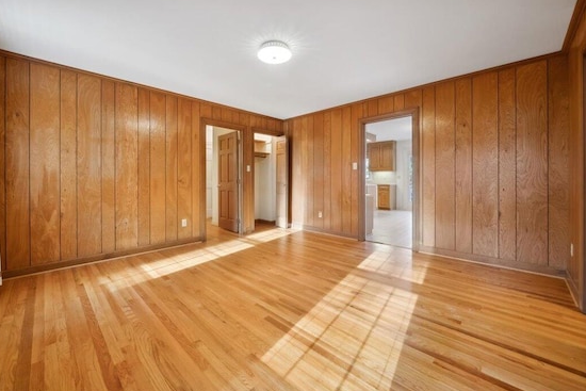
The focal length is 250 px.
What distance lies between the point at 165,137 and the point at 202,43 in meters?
1.85

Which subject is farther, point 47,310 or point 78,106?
point 78,106

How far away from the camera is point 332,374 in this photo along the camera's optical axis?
1423 millimetres

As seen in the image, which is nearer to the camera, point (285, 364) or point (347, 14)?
point (285, 364)

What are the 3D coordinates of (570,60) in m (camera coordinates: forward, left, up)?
(2.66, -2.83, 1.39)

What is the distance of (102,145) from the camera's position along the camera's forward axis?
10.4 feet

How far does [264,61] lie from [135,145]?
7.37 feet

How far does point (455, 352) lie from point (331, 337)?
0.76 metres

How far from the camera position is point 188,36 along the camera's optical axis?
2.30m

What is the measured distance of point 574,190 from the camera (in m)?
2.50

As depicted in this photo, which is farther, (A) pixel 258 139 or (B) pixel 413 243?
(A) pixel 258 139

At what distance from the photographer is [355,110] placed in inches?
177

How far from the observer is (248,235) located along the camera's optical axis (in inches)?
191

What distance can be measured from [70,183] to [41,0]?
197 cm

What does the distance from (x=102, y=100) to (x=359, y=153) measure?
3.99m

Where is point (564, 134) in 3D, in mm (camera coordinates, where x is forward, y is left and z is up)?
(2847, -2940, 670)

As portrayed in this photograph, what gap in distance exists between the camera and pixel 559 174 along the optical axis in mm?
2894

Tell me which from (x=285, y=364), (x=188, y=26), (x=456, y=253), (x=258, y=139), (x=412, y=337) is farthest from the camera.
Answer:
(x=258, y=139)

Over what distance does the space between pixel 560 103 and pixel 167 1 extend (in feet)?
13.4

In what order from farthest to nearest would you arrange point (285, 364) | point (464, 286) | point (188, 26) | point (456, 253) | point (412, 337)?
1. point (456, 253)
2. point (464, 286)
3. point (188, 26)
4. point (412, 337)
5. point (285, 364)

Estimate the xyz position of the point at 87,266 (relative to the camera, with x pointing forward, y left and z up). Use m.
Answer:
(3.01, 2.60, -0.90)

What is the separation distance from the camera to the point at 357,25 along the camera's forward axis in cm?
222

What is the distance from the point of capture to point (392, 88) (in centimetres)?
385
